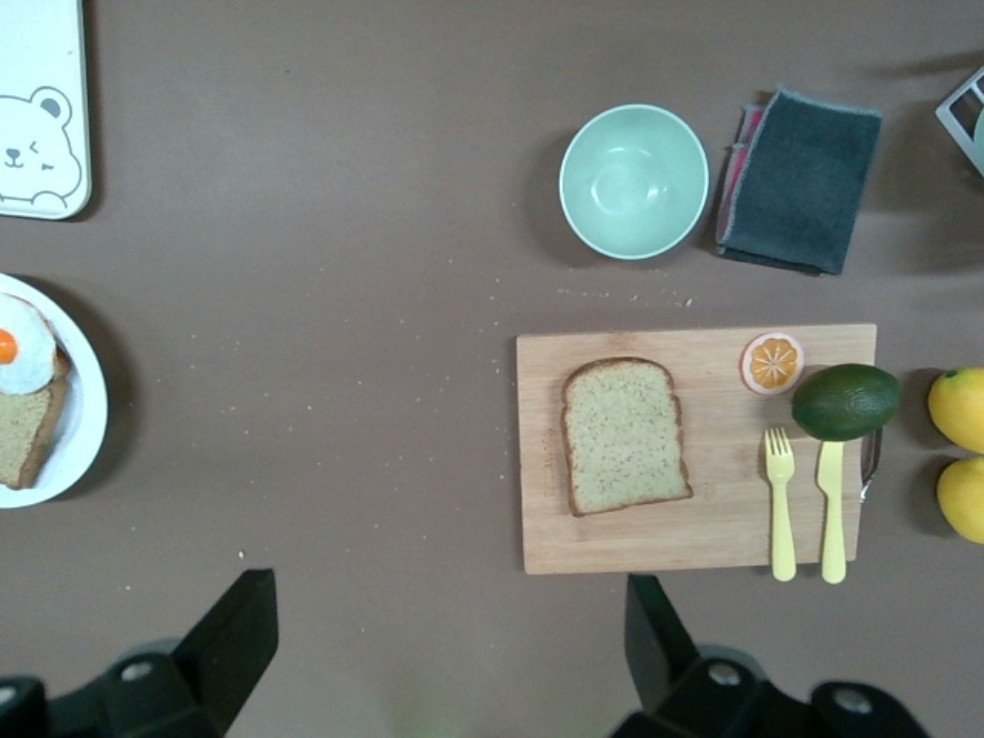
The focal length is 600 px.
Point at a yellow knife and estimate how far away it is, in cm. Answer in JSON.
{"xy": [832, 449], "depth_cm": 55.6}
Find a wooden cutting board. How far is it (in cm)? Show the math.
Position in the image: (712, 529)
Opposite edges: (695, 331), (704, 566)
Size in pixels = sqrt((704 - 695)^2 + (566 - 331)^2) = 235 px
Real size: about 23.5 cm
Depth = focal length * real size / size in pixels = 600 * 23.5 / 235 = 60.0 cm
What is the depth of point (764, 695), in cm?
10.1
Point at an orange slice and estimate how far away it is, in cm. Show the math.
Position in the image: (774, 360)
Opposite edges: (741, 363), (804, 363)
Size in pixels = 804 - 741 = 63 px
Real size: about 5.8 cm
Depth = focal length * real size / size in pixels = 600 * 5.8 / 63 = 55.2 cm
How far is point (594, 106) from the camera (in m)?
0.515
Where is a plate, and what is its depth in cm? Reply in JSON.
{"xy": [80, 431], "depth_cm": 55.2}
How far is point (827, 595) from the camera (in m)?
0.603
